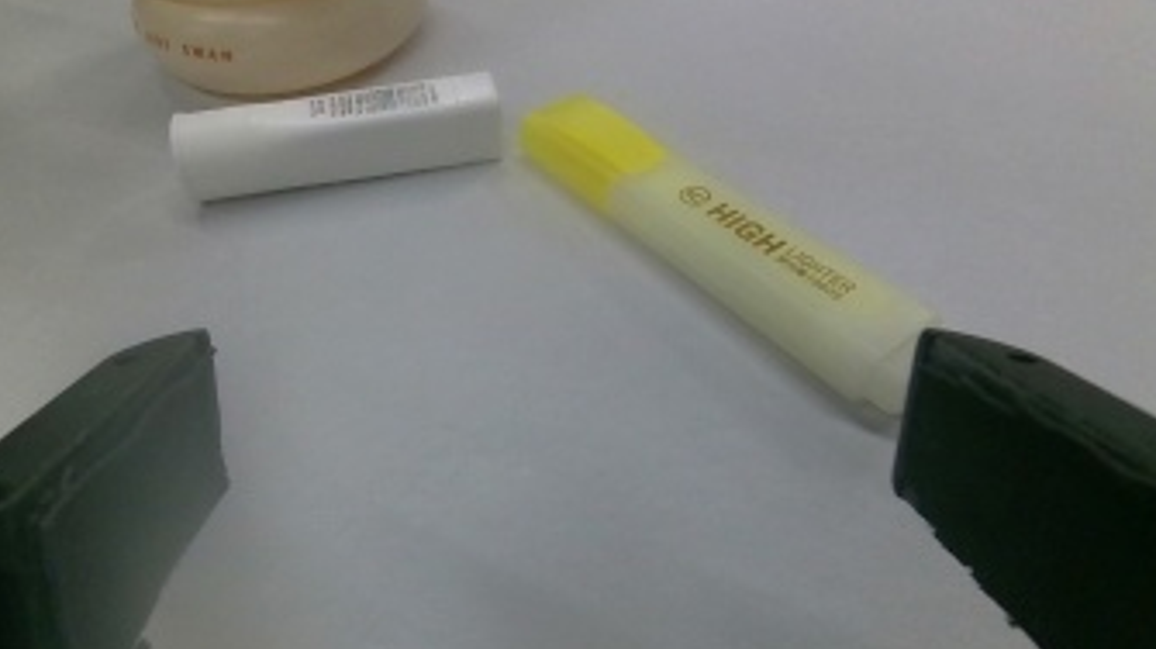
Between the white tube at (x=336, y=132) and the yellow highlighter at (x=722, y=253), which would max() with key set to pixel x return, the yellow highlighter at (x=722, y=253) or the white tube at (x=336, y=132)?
the yellow highlighter
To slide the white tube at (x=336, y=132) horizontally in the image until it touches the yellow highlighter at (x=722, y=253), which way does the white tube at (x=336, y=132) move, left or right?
right
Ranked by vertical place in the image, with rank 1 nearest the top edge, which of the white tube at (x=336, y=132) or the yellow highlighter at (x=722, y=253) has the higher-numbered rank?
the yellow highlighter
